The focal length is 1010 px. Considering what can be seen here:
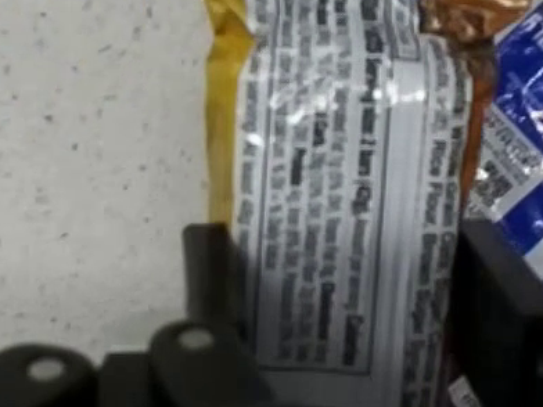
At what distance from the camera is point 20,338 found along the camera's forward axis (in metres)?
0.315

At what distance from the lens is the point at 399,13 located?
0.154 m

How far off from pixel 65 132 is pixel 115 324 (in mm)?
64

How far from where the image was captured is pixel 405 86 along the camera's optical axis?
0.149 metres

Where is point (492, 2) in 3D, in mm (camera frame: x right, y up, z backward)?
(33, 31, -159)

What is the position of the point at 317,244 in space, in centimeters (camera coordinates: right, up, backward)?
(0.7, -0.6, -15.3)

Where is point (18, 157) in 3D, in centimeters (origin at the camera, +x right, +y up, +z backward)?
(-7.7, 1.4, -30.0)

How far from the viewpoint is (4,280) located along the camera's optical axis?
0.309 m

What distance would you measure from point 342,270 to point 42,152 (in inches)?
6.65

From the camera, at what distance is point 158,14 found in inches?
11.53

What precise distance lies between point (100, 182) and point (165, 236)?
26 millimetres

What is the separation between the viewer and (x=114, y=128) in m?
0.300

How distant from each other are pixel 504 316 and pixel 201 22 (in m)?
0.175

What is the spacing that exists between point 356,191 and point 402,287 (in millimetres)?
16

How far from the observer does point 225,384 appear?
4.48 inches

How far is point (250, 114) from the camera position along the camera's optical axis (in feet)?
0.487

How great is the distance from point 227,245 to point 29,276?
17.3 centimetres

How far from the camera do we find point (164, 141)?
0.303 metres
